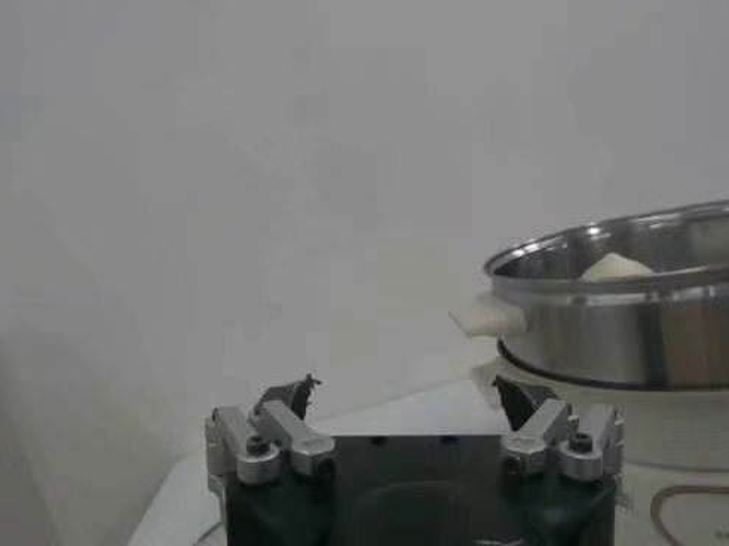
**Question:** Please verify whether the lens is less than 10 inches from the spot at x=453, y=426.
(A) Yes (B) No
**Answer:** (B) No

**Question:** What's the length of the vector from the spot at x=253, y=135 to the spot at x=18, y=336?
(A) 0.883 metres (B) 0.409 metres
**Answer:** (B) 0.409 metres

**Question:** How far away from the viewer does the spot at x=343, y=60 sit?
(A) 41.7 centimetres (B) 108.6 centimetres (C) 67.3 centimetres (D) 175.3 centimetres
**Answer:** (C) 67.3 centimetres

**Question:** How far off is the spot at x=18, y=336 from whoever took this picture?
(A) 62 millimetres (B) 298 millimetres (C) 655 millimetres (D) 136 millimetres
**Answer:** (C) 655 millimetres

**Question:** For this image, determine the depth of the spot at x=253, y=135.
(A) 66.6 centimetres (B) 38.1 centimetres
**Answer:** (A) 66.6 centimetres

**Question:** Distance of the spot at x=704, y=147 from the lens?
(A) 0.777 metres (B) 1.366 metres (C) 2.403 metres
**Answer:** (A) 0.777 metres

